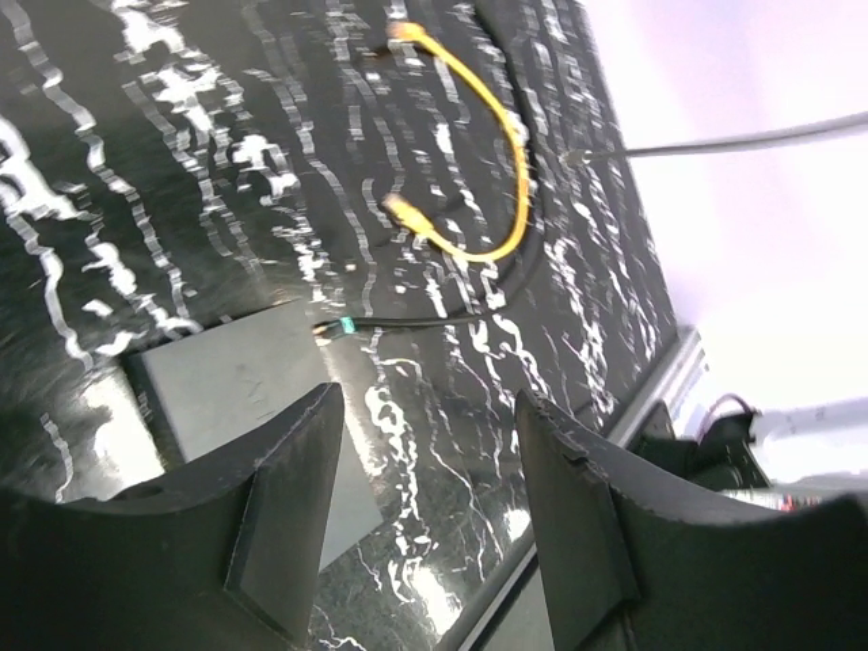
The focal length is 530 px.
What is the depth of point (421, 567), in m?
0.404
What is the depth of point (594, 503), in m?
0.077
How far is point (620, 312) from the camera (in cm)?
68.7
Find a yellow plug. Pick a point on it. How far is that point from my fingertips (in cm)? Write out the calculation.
Where the fingertips would meet: pixel (429, 399), depth ≈ 14.9 cm
Yellow plug: pixel (408, 216), depth ≈ 42.8 cm
Ahead = object depth - fingertip depth = 42.8 - 14.9 = 27.9 cm
Right of the fingertips ≈ -2.0 cm
Down from the fingertips ≈ -11.1 cm
Straight-line distance = √(ahead² + right² + down²) = √(27.9² + (-2.0)² + (-11.1)²) = 30.1 cm
